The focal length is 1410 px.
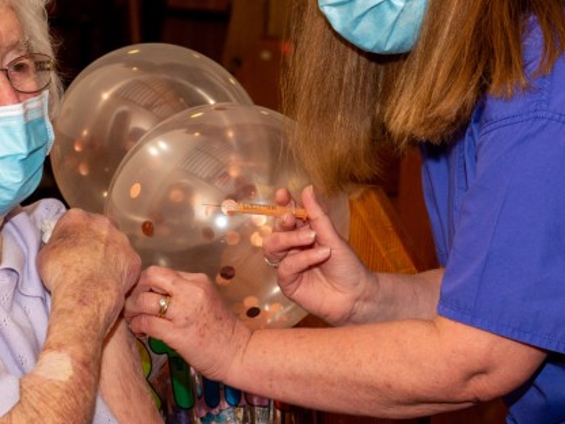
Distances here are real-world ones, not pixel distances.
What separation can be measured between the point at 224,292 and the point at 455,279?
0.59m

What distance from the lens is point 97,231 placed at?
2005 mm

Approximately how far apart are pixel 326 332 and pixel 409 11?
45 cm

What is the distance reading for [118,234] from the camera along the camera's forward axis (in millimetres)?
2021

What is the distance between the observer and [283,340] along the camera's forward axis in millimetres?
1930

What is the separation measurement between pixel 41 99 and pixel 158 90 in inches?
23.2

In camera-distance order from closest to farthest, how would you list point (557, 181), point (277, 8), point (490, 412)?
1. point (557, 181)
2. point (490, 412)
3. point (277, 8)

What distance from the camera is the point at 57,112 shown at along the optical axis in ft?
6.80

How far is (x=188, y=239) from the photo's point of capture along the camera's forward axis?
7.17ft

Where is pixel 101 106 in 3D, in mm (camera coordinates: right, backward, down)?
(-323, -2492, -188)

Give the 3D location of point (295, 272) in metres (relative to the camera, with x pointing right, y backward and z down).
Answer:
(0.02, -2.20, 0.09)

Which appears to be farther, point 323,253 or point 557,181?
point 323,253

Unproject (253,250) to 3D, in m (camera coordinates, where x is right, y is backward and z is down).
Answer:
(-0.05, -2.22, 0.06)

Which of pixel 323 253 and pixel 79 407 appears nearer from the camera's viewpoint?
pixel 79 407

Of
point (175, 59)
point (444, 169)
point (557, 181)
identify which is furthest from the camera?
point (175, 59)

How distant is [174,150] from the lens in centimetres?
218

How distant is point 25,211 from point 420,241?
1.96m

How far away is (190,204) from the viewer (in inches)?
85.6

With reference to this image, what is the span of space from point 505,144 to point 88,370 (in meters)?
0.58

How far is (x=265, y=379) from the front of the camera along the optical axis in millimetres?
1915

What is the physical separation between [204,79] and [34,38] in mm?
617

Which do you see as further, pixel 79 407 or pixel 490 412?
pixel 490 412

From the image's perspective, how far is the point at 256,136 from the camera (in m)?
2.25
